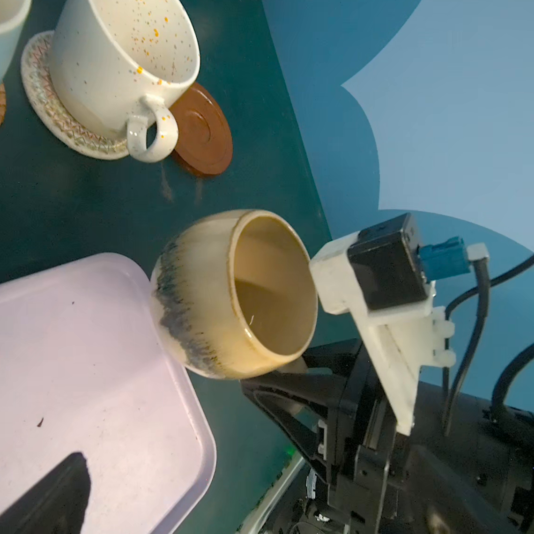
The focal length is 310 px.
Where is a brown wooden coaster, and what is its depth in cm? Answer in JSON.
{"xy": [204, 148], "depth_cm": 36.7}
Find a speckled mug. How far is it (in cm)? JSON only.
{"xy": [129, 72], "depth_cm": 21.1}
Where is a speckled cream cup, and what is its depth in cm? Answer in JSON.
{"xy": [235, 300], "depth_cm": 15.5}
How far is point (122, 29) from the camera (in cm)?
26.7
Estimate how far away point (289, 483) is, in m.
0.385
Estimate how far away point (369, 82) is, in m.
0.510
